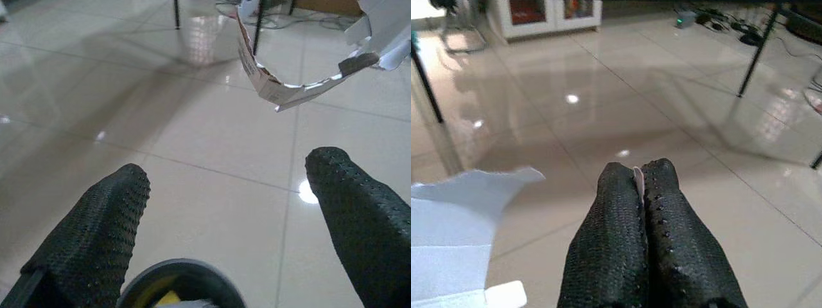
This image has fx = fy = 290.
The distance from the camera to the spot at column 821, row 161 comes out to 1168 millimetres.
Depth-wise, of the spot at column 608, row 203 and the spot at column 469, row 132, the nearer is the spot at column 608, row 203.
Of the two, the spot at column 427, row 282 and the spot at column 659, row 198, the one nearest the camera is the spot at column 659, row 198.
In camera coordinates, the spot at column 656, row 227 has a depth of 64 millimetres.
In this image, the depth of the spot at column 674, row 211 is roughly 67 millimetres.
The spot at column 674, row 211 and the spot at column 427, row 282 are 119 millimetres apart.
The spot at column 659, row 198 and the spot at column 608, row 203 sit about 13 millimetres from each other.
